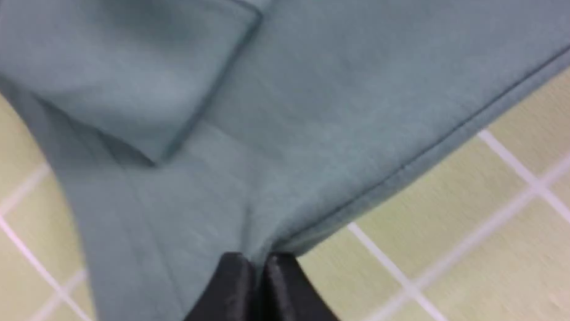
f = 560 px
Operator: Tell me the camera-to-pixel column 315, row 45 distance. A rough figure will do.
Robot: Approximately 0.18 metres
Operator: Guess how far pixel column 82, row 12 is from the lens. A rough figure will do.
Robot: Approximately 0.18 metres
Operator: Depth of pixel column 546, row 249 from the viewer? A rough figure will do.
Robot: Approximately 0.17 metres
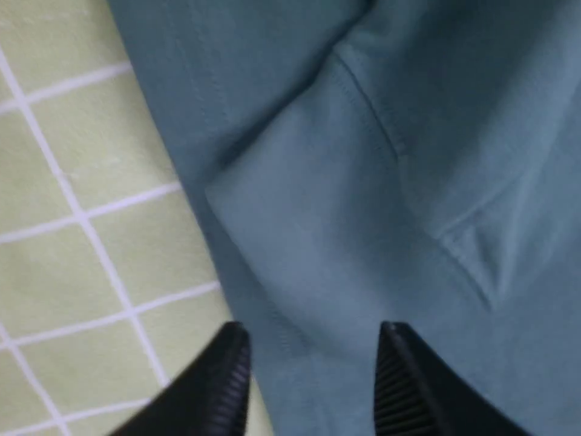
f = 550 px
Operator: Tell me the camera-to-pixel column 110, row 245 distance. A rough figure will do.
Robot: Approximately 0.18 metres
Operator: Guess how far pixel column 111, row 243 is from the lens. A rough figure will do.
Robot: Approximately 0.18 metres
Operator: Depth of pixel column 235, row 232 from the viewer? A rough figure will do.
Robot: Approximately 0.18 metres
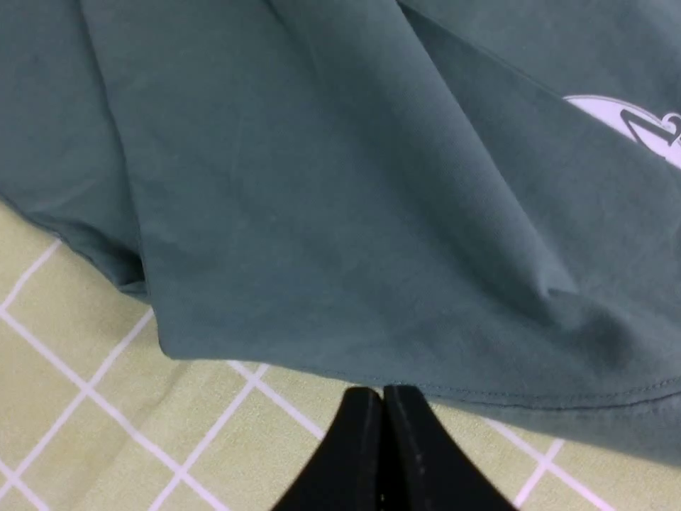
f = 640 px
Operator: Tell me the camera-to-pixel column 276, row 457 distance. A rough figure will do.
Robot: Approximately 0.23 metres
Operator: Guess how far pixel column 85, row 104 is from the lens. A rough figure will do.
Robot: Approximately 0.28 metres
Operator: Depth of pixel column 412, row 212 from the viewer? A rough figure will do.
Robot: Approximately 0.24 metres
